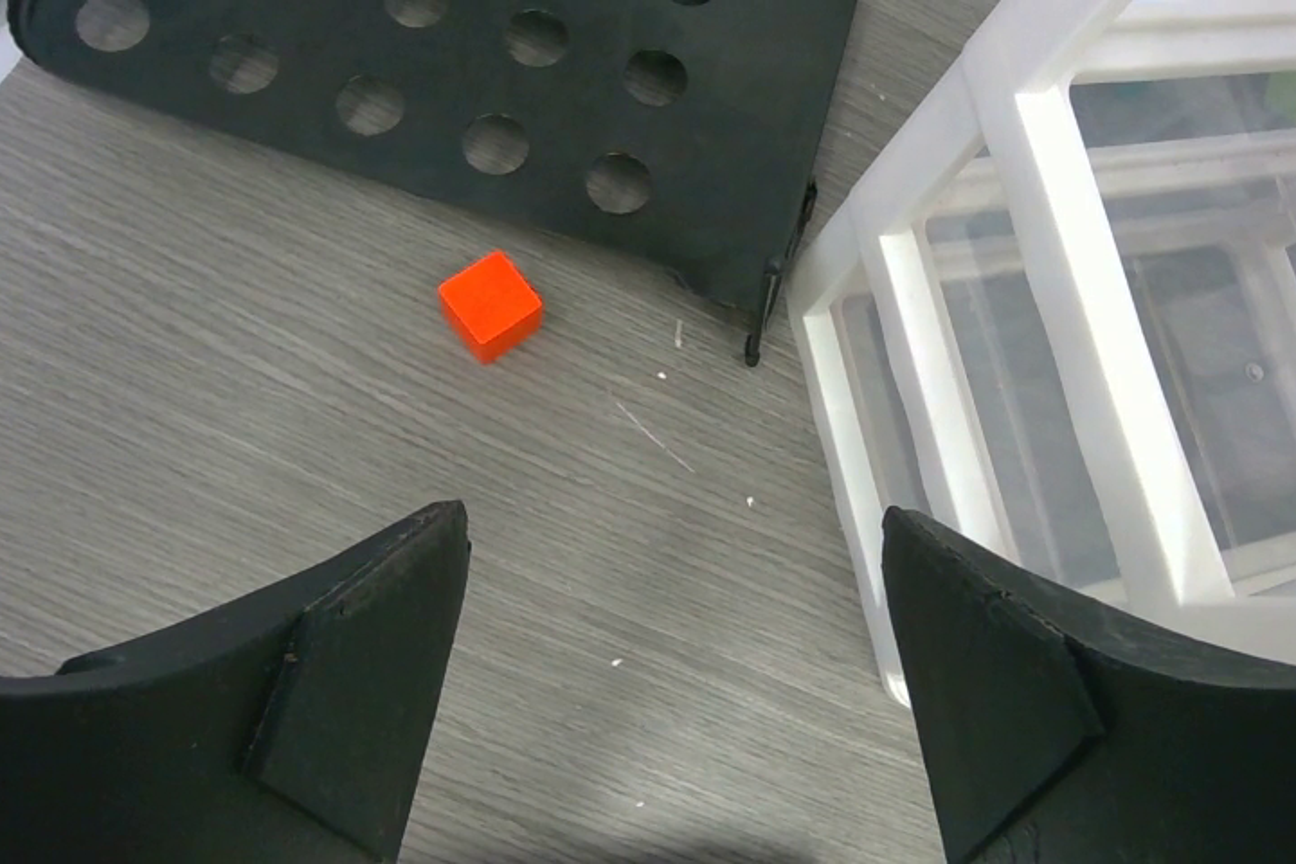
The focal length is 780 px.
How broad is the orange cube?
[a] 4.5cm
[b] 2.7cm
[b] 2.7cm

